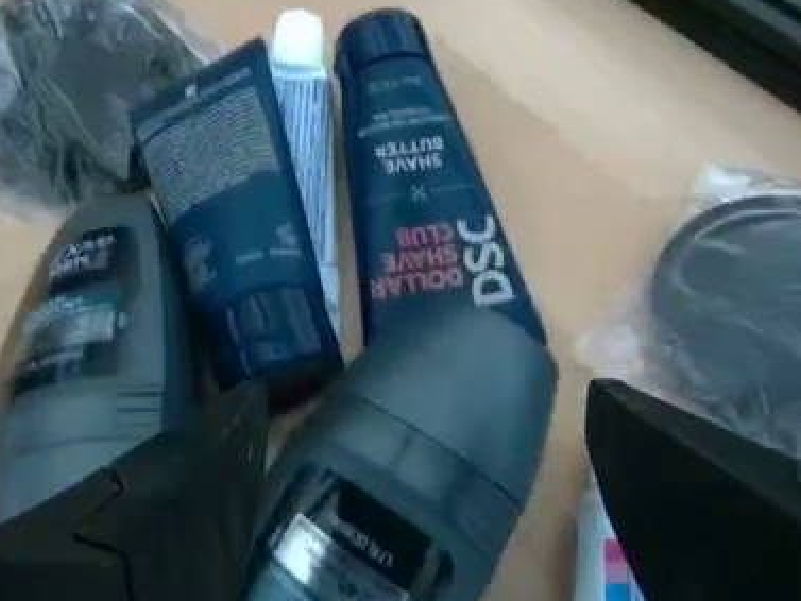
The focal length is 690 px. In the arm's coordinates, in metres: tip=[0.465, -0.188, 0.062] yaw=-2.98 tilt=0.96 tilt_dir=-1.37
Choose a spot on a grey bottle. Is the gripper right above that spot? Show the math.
Grey bottle: pixel (398, 478)
Spot straight below the gripper: (421, 446)
Offset right in the image ≈ -0.005 m
Offset up in the image ≈ -0.006 m
Image right, in the arm's axes = (cos(yaw), sin(yaw)) = (cos(-2.98), sin(-2.98)) = (-0.987, -0.161)
Image up, in the arm's axes = (-sin(yaw), cos(yaw)) = (0.161, -0.987)
Move = offset right * image right + offset up * image up = -0.005 * (-0.987, -0.161) + (-0.006) * (0.161, -0.987) = (0.004, 0.007) m
Target = tip + move = (0.465, -0.188) + (0.004, 0.007) = (0.469, -0.181) m
Distance to move = sqrt(0.004^2 + 0.007^2) = 0.008 m
Lined up (within 0.02 m)? 0.008 < 0.02, so yes
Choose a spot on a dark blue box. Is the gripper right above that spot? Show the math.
Dark blue box: pixel (232, 213)
Spot straight below the gripper: (421, 446)
Offset right in the image ≈ -0.042 m
Offset up in the image ≈ 0.061 m
Image right, in the arm's axes = (cos(yaw), sin(yaw)) = (cos(-2.98), sin(-2.98)) = (-0.987, -0.161)
Image up, in the arm's axes = (-sin(yaw), cos(yaw)) = (0.161, -0.987)
Move = offset right * image right + offset up * image up = -0.042 * (-0.987, -0.161) + 0.061 * (0.161, -0.987) = (0.051, -0.053) m
Target = tip + move = (0.465, -0.188) + (0.051, -0.053) = (0.516, -0.241) m
Distance to move = sqrt(0.051^2 + (-0.053)^2) = 0.074 m
Lined up (within 0.02 m)? 0.074 >= 0.02, so no
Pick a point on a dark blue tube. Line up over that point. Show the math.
Dark blue tube: pixel (408, 168)
Spot straight below the gripper: (421, 446)
Offset right in the image ≈ 0.001 m
Offset up in the image ≈ 0.083 m
Image right, in the arm's axes = (cos(yaw), sin(yaw)) = (cos(-2.98), sin(-2.98)) = (-0.987, -0.161)
Image up, in the arm's axes = (-sin(yaw), cos(yaw)) = (0.161, -0.987)
Move = offset right * image right + offset up * image up = 0.001 * (-0.987, -0.161) + 0.083 * (0.161, -0.987) = (0.012, -0.082) m
Target = tip + move = (0.465, -0.188) + (0.012, -0.082) = (0.477, -0.270) m
Distance to move = sqrt(0.012^2 + (-0.082)^2) = 0.083 m
Lined up to begin with (within 0.02 m)? 0.083 >= 0.02, so no
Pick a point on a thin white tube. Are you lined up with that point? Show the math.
Thin white tube: pixel (302, 107)
Spot straight below the gripper: (421, 446)
Offset right in the image ≈ -0.028 m
Offset up in the image ≈ 0.106 m
Image right, in the arm's axes = (cos(yaw), sin(yaw)) = (cos(-2.98), sin(-2.98)) = (-0.987, -0.161)
Image up, in the arm's axes = (-sin(yaw), cos(yaw)) = (0.161, -0.987)
Move = offset right * image right + offset up * image up = -0.028 * (-0.987, -0.161) + 0.106 * (0.161, -0.987) = (0.045, -0.100) m
Target = tip + move = (0.465, -0.188) + (0.045, -0.100) = (0.510, -0.288) m
Distance to move = sqrt(0.045^2 + (-0.100)^2) = 0.110 m
Lined up (within 0.02 m)? 0.110 >= 0.02, so no
